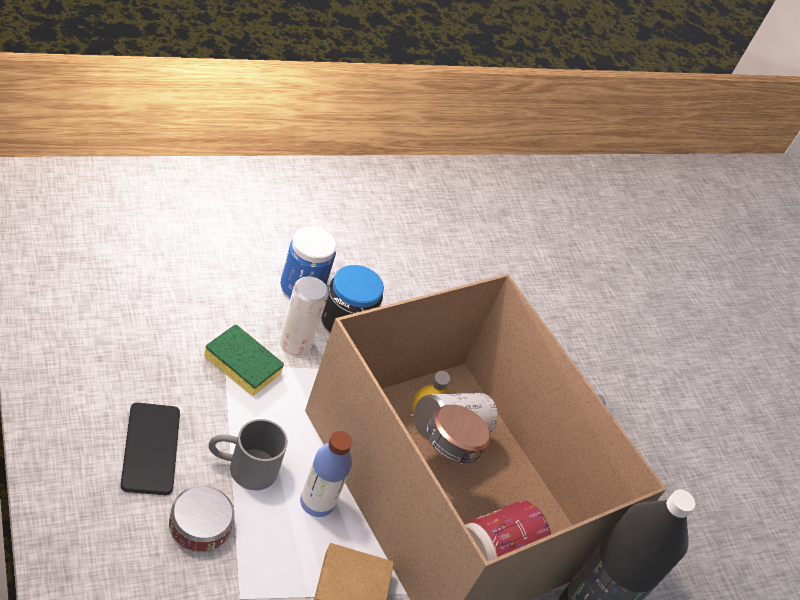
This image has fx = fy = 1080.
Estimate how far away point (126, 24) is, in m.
3.39
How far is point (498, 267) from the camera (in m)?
1.96
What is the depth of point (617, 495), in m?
1.52
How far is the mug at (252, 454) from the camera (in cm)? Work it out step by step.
True size ~ 9.4 cm
Opposite edges: (241, 427), (267, 487)
Apparent size = sqrt((267 - 241)**2 + (487 - 427)**2) = 65 px
Depth = focal length * true size / apparent size = 1080 * 9.4 / 65 = 156.2 cm
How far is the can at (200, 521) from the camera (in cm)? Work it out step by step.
True size ~ 8.6 cm
Opposite edges: (195, 550), (208, 487)
Apparent size = sqrt((208 - 195)**2 + (550 - 487)**2) = 64 px
Depth = focal length * true size / apparent size = 1080 * 8.6 / 64 = 145.1 cm
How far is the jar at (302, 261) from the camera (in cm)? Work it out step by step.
True size ~ 7.3 cm
Opposite edges: (286, 257), (330, 269)
Apparent size = sqrt((330 - 286)**2 + (269 - 257)**2) = 46 px
Depth = focal length * true size / apparent size = 1080 * 7.3 / 46 = 171.4 cm
